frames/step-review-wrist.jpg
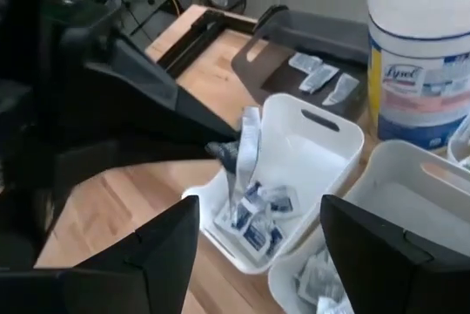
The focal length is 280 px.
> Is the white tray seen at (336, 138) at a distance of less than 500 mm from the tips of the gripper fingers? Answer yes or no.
yes
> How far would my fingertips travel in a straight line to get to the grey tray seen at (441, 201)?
274 mm
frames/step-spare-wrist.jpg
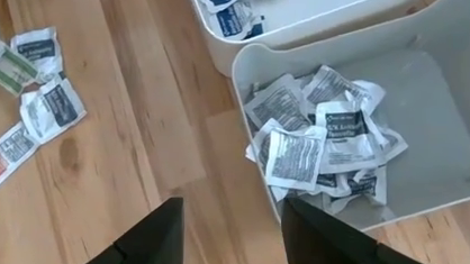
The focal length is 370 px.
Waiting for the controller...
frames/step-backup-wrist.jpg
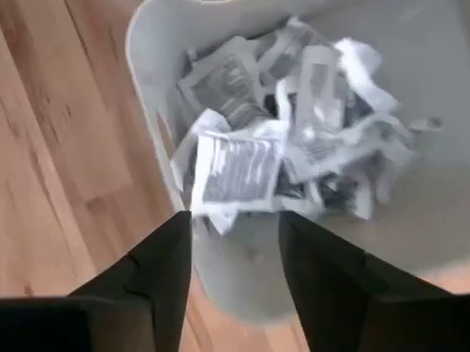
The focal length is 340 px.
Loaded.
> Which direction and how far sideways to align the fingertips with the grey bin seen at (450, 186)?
right 136 mm
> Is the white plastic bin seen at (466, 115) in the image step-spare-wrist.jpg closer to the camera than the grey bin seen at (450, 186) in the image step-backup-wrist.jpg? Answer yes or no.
no
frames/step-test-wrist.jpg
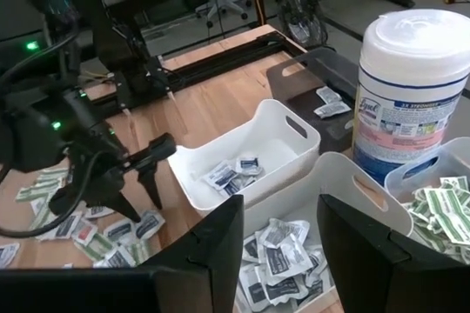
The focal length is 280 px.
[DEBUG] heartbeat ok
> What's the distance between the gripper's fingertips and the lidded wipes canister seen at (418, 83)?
226 mm
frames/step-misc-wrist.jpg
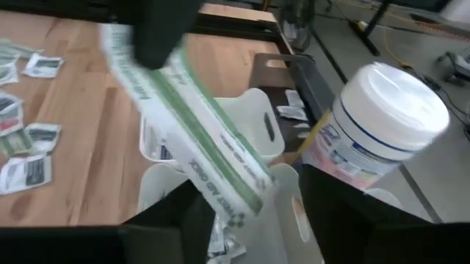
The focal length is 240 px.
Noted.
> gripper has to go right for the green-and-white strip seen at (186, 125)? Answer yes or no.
no
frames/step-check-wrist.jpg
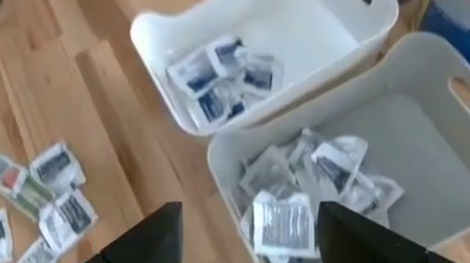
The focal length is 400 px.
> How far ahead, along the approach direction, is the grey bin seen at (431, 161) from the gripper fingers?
210 mm
